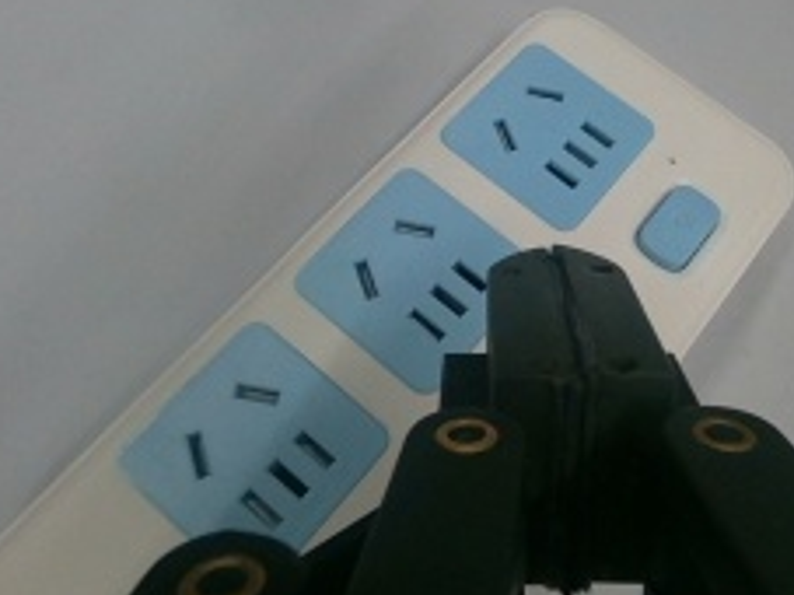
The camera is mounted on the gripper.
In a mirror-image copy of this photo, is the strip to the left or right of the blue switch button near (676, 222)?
right
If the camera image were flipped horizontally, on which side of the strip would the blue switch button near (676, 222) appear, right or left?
left
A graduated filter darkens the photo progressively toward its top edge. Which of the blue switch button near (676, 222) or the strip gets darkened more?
the blue switch button
